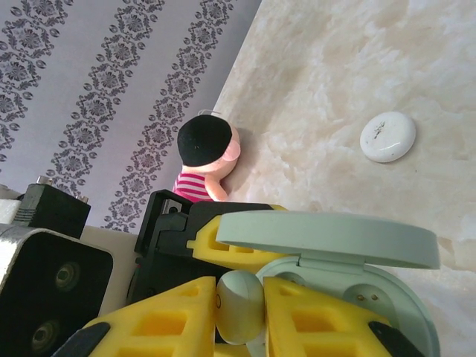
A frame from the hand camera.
Prompt: Determine the physical width of the white pebble-like case seen at (x=387, y=136).
A: 5.0 cm
B: 3.0 cm
C: 1.8 cm
Response: A

Prompt: Which is the far one, the pale green earbud seen at (x=242, y=305) or the white pebble-like case seen at (x=387, y=136)?
A: the pale green earbud
B: the white pebble-like case
Response: B

Prompt: How far do you reckon the white pebble-like case seen at (x=387, y=136) is from the pale green earbud seen at (x=242, y=305)?
A: 23.8 cm
B: 49.3 cm
Response: A

